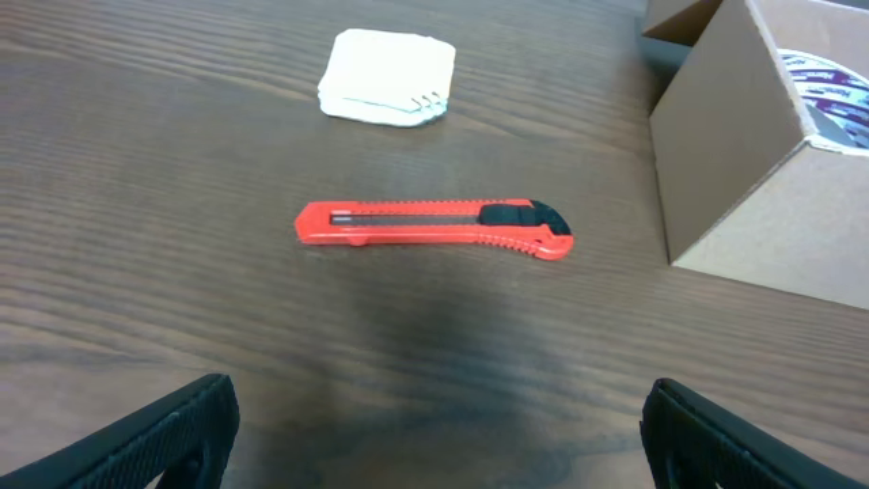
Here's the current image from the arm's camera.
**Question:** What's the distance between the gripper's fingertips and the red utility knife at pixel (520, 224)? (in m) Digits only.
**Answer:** 0.159

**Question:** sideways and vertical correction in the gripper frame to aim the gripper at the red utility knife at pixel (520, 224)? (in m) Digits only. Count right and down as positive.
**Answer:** [0.045, 0.023]

